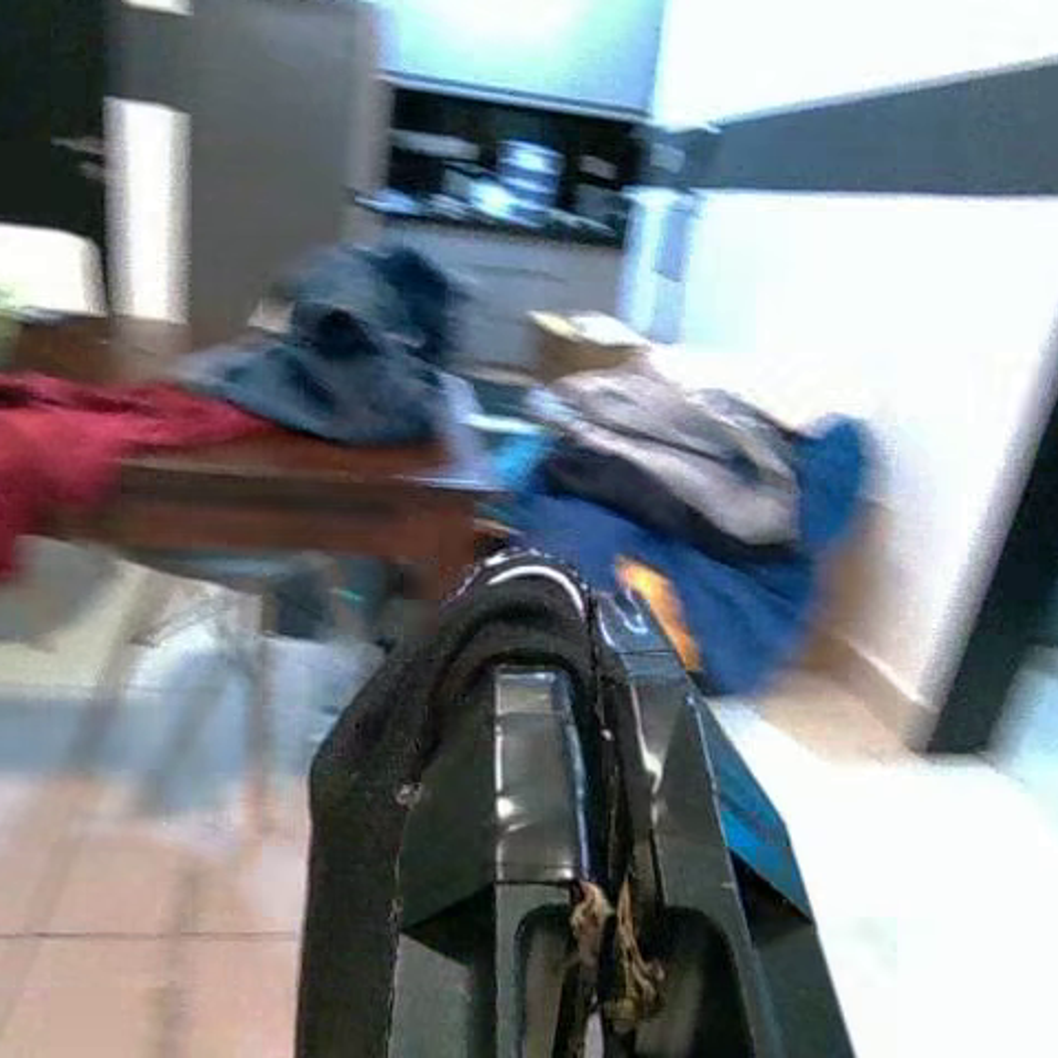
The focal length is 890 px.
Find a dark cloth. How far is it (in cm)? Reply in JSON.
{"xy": [349, 375], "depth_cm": 77.5}
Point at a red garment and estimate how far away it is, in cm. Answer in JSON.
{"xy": [40, 441], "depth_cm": 64.7}
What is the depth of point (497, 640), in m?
0.085
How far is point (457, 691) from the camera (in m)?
0.081
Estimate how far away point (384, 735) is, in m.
0.088
